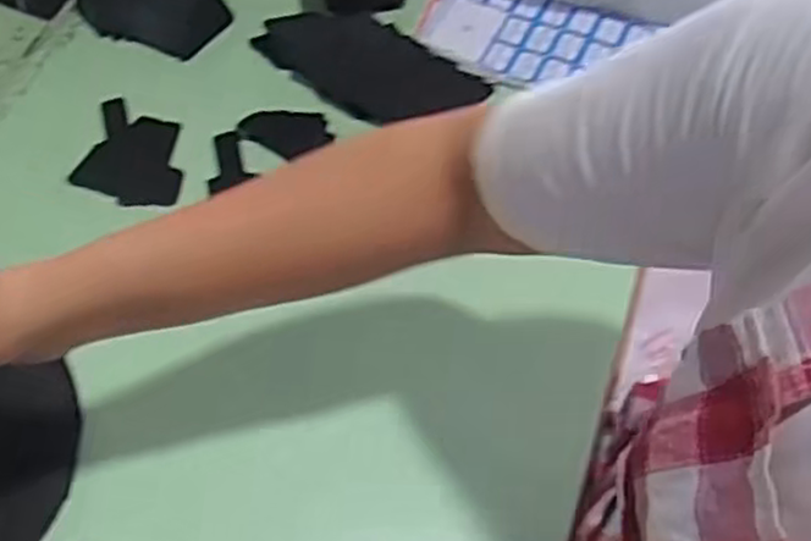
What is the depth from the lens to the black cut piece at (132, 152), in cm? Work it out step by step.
Opposite edges: (84, 157), (177, 200)
Physical size across the line of sight ≈ 8.1 cm
Size in the image = √((177 - 84)² + (200 - 157)²) = 102 px
Focal length ≈ 890 px
Distance = focal length × physical size / size in the image = 890 × 8.1 / 102 = 70.7 cm
